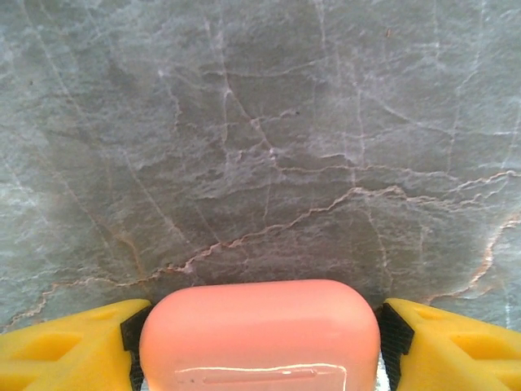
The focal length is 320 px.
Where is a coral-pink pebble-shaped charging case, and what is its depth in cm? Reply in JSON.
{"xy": [285, 336], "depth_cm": 7.1}
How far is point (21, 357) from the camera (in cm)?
6.3
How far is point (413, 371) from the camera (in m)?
0.072
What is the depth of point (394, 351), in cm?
8.3
